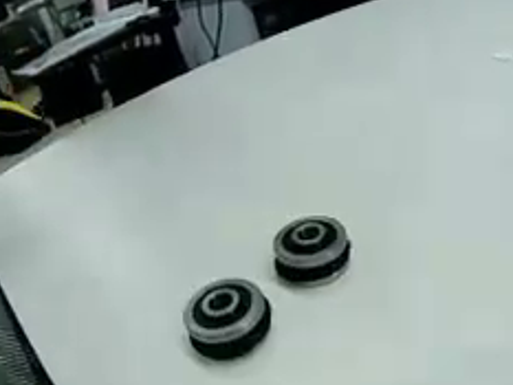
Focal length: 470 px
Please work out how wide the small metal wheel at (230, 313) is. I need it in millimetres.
42

